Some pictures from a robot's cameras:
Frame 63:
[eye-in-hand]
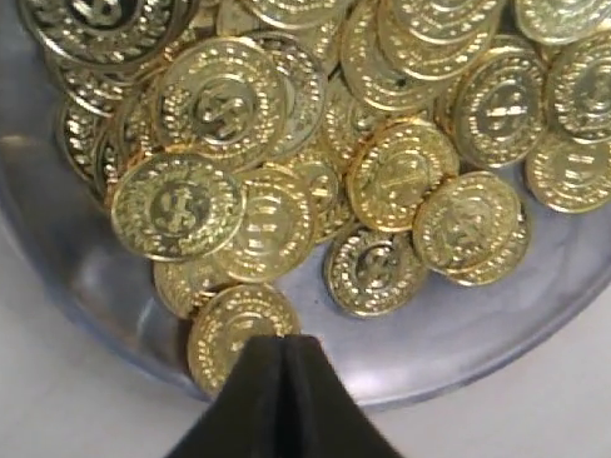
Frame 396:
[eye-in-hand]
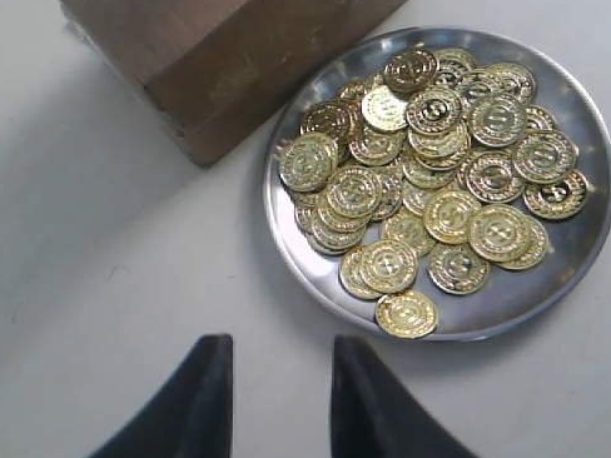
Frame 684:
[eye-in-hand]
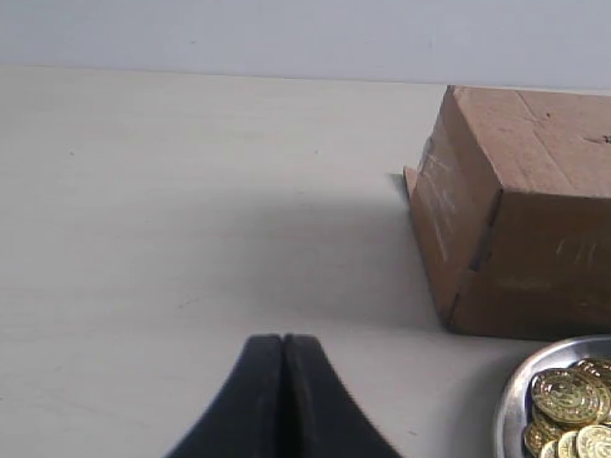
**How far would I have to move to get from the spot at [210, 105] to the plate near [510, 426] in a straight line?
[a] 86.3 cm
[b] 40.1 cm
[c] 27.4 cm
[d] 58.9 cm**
[b] 40.1 cm

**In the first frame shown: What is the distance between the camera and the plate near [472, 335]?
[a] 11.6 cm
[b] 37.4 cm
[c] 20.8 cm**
[c] 20.8 cm

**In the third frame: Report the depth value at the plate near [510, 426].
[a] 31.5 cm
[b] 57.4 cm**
[a] 31.5 cm

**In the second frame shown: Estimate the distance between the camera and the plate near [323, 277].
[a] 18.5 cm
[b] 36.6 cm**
[b] 36.6 cm

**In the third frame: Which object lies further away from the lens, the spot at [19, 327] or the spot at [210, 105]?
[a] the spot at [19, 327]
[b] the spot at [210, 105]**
[b] the spot at [210, 105]

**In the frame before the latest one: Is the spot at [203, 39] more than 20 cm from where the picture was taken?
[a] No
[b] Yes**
[b] Yes

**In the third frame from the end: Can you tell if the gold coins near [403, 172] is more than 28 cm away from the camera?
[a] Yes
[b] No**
[b] No

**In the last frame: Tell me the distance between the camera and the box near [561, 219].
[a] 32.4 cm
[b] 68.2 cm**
[a] 32.4 cm

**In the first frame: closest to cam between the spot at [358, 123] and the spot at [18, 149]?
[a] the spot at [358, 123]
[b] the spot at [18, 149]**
[b] the spot at [18, 149]

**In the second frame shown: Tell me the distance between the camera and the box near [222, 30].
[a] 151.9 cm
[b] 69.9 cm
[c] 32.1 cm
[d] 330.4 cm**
[c] 32.1 cm

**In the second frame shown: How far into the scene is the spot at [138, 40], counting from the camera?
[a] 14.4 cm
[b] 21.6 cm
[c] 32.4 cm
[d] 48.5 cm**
[c] 32.4 cm

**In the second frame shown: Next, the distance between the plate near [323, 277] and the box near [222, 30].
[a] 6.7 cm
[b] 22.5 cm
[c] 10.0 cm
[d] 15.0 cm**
[d] 15.0 cm

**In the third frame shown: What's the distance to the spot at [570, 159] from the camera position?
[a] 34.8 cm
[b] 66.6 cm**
[a] 34.8 cm

